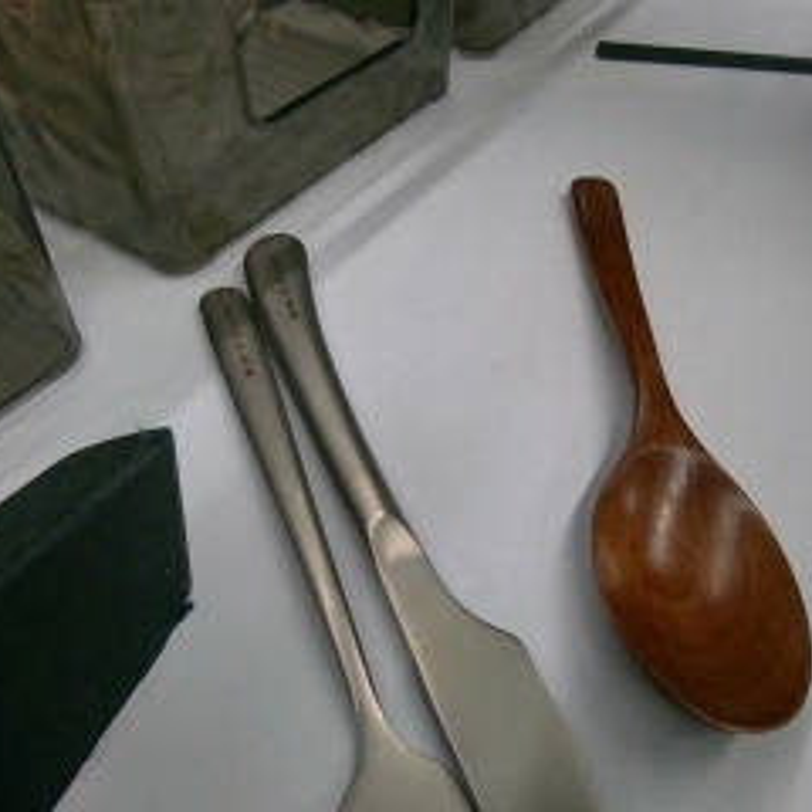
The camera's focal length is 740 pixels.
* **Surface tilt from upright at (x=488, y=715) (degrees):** 88 degrees
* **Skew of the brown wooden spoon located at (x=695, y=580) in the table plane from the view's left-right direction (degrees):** 86 degrees
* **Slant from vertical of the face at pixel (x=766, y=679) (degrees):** 85 degrees
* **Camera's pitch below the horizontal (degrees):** 50 degrees
